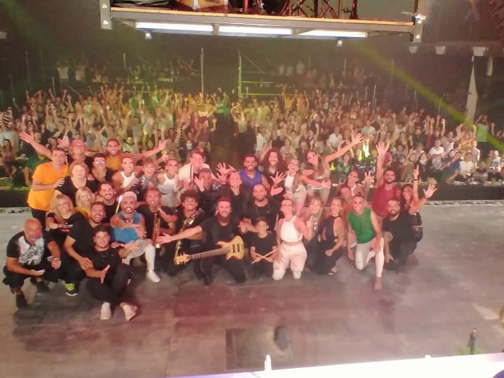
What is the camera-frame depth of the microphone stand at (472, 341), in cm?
350.0
